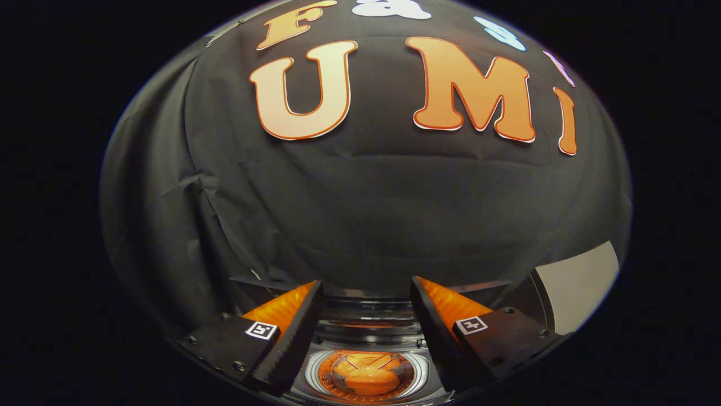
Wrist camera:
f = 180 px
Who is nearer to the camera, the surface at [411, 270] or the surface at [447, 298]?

the surface at [447, 298]

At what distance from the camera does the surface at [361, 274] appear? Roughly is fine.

67 cm

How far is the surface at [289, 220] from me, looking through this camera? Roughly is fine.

58 cm

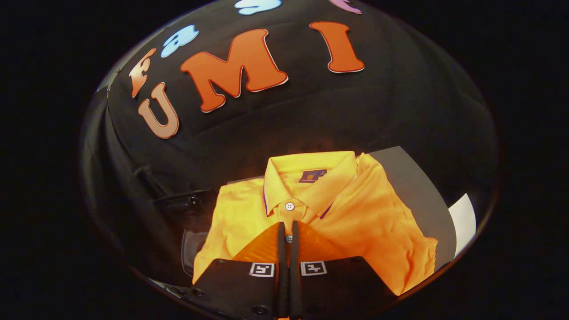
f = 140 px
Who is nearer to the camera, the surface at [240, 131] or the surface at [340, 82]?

the surface at [340, 82]

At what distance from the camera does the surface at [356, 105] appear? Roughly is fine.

52 cm

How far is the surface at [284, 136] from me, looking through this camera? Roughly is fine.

61 cm

